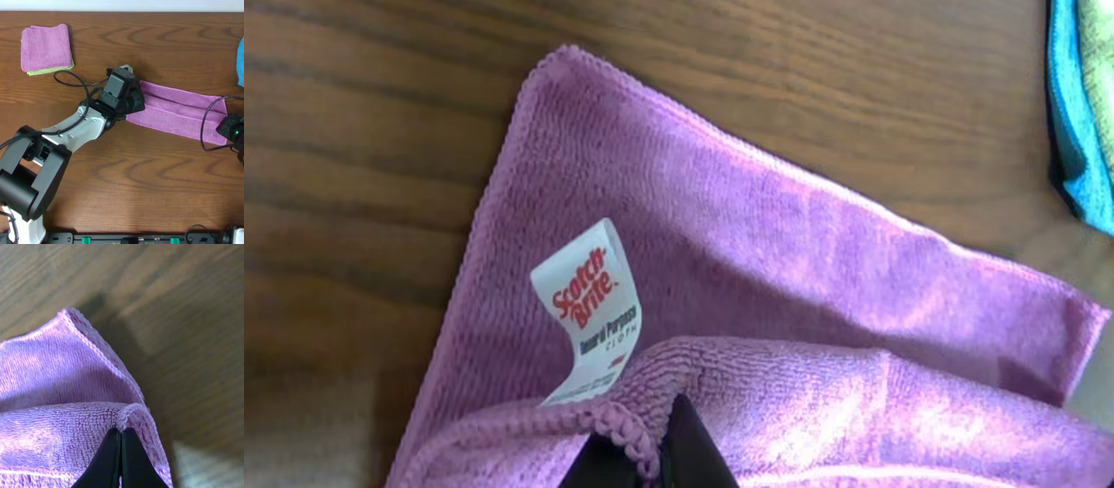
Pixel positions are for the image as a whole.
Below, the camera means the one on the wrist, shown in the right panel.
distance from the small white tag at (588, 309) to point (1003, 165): 257 mm.
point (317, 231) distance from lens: 111 mm.
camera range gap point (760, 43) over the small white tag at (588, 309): 50 mm.
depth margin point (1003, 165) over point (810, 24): 92 mm.
